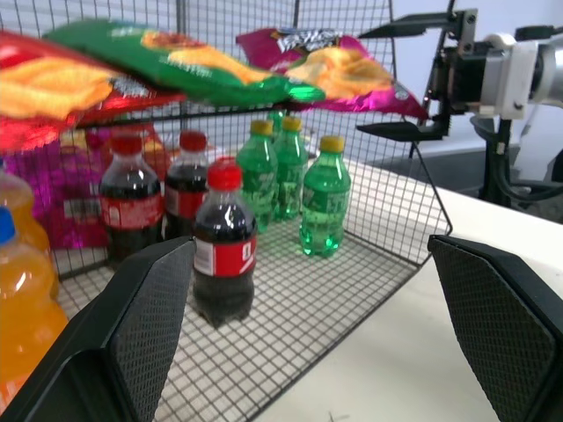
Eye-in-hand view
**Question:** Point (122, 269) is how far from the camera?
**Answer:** 7.3 centimetres.

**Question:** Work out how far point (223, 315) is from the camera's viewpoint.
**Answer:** 32.9 centimetres.

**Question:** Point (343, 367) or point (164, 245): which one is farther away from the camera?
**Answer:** Point (343, 367).

